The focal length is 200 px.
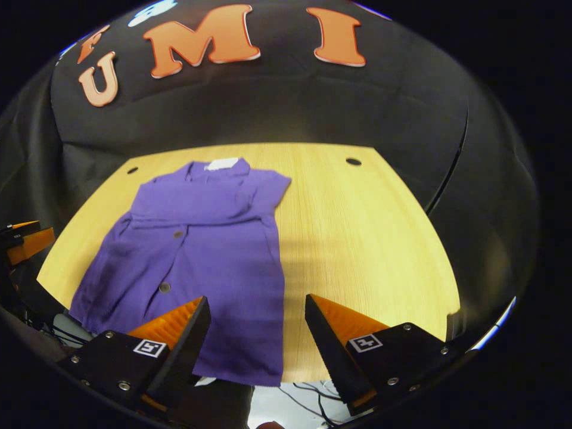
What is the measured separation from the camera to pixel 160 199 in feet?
1.243

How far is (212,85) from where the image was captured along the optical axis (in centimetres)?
43.9

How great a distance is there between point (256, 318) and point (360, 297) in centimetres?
15.2

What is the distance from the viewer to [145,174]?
1.766 feet

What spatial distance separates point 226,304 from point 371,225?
30.7cm

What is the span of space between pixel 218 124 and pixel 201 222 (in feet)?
1.529

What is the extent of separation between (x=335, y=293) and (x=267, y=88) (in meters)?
0.618

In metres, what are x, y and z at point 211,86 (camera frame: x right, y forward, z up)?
(-0.207, 0.440, 0.465)

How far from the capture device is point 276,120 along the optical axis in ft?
1.910

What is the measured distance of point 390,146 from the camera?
25.41 inches

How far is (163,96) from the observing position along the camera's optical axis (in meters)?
0.437

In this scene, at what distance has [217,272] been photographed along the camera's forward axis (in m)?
0.258

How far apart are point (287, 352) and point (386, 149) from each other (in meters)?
0.794

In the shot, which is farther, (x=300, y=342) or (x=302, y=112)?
(x=302, y=112)

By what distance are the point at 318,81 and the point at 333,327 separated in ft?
2.101

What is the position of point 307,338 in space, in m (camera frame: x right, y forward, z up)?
(0.037, 0.200, -0.179)

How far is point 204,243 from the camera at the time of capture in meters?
0.295

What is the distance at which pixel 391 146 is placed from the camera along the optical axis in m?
0.646

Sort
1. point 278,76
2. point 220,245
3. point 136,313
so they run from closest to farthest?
1. point 136,313
2. point 220,245
3. point 278,76

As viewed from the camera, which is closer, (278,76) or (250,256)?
(250,256)

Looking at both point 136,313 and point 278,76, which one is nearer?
point 136,313

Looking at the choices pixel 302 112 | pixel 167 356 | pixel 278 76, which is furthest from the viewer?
pixel 302 112

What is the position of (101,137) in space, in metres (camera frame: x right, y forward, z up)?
(-0.804, 0.490, 0.421)
